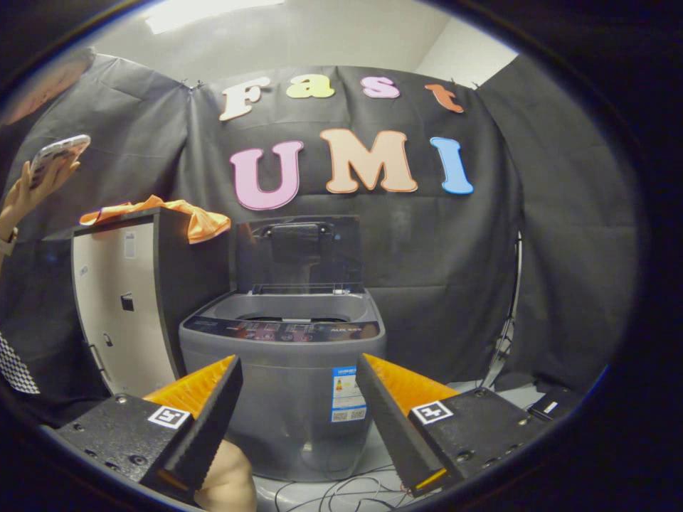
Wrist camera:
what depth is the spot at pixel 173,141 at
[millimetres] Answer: 667 millimetres
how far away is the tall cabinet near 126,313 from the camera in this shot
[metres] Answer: 0.273 metres
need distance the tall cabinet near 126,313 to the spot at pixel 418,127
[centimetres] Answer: 115.0 centimetres
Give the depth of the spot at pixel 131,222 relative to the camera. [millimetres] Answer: 276 millimetres
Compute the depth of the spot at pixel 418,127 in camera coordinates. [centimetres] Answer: 79.5 centimetres
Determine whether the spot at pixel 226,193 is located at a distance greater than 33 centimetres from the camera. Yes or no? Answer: yes
